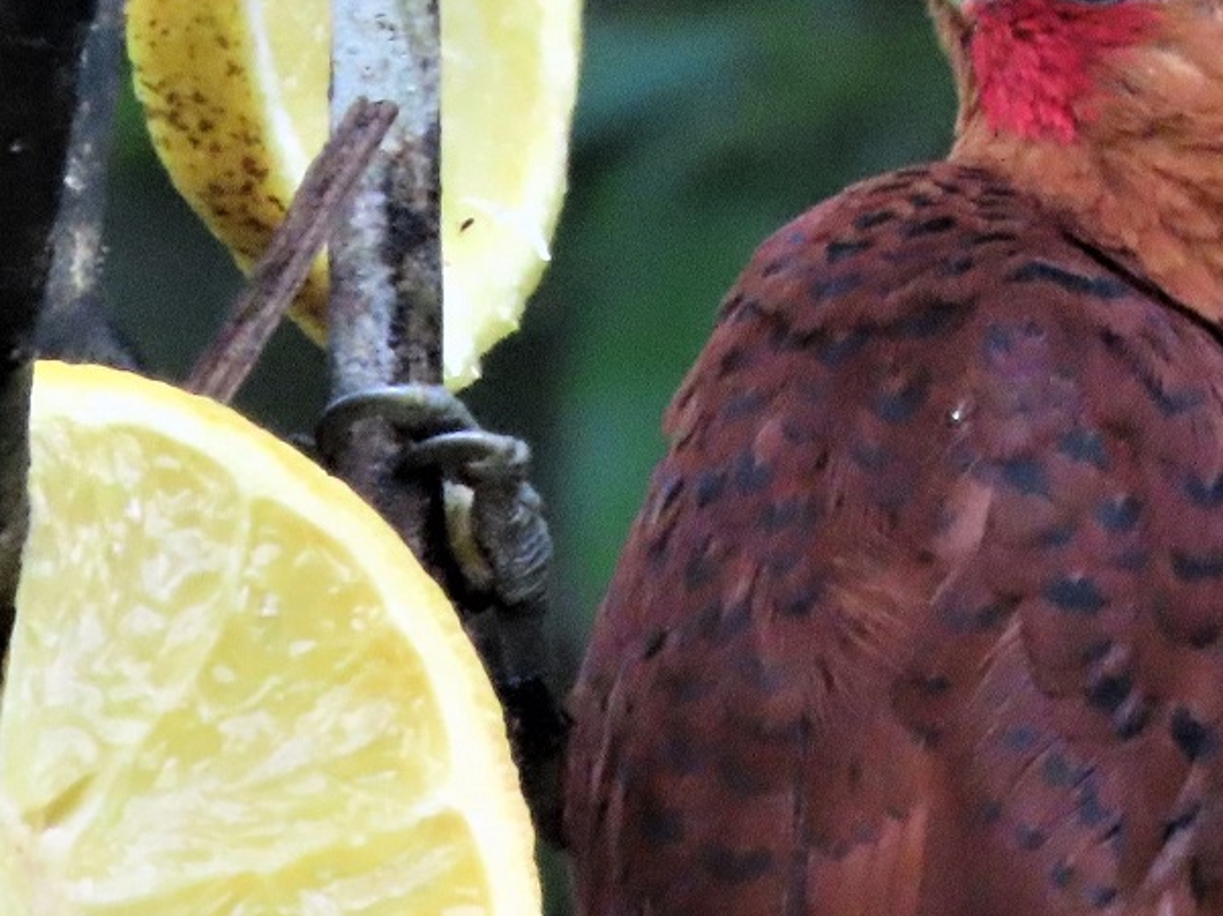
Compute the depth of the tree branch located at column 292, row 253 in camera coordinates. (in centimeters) That's 50.0 centimeters.
